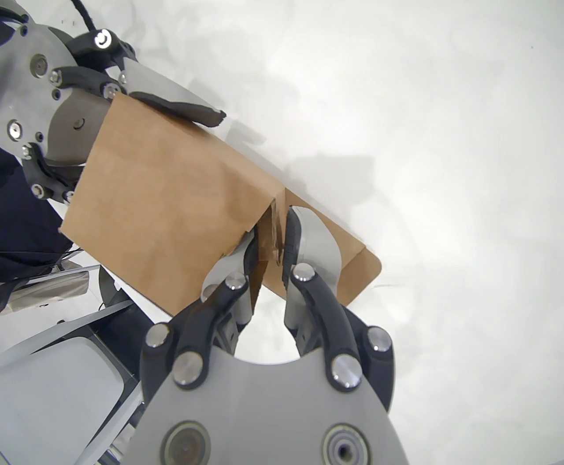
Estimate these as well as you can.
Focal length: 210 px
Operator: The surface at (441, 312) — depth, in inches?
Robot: From where the picture was taken, the surface at (441, 312) is about 7.1 in away.
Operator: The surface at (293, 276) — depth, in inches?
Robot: From where the picture was taken, the surface at (293, 276) is about 3.1 in away.
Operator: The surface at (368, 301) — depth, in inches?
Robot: From where the picture was taken, the surface at (368, 301) is about 7.8 in away.
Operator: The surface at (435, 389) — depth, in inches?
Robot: From where the picture was taken, the surface at (435, 389) is about 8.0 in away.
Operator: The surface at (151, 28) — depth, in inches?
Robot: From where the picture was taken, the surface at (151, 28) is about 7.1 in away.
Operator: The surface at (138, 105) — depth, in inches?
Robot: From where the picture was taken, the surface at (138, 105) is about 3.5 in away.
